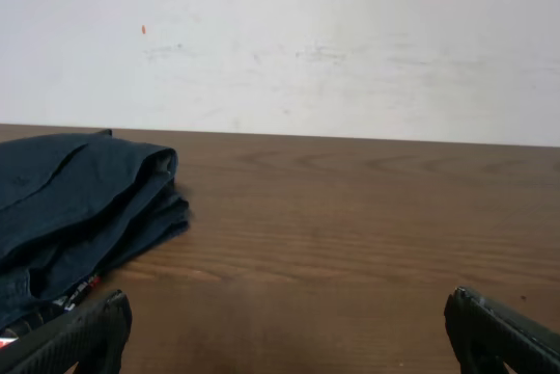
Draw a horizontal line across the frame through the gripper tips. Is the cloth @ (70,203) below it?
no
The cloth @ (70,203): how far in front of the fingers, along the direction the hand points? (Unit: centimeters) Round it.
18 centimeters
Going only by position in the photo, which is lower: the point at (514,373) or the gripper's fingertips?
the point at (514,373)
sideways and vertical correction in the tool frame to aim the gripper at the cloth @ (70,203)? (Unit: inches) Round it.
left: 8 inches, then down: 3 inches
